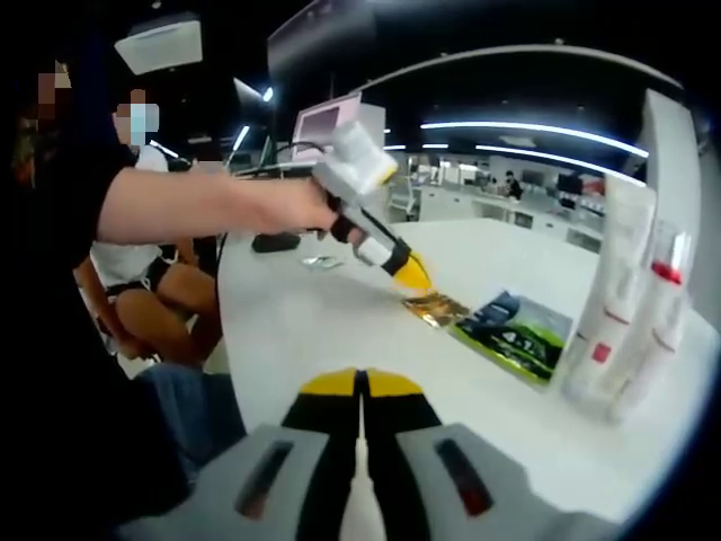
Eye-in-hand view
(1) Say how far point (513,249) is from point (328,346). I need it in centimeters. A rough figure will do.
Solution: 55 cm
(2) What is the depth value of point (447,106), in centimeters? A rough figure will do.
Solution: 353 cm
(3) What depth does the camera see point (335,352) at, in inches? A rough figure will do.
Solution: 8 in
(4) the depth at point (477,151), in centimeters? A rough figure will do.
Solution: 420 cm
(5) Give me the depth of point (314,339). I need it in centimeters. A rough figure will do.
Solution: 21 cm
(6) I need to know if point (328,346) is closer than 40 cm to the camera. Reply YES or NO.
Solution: YES
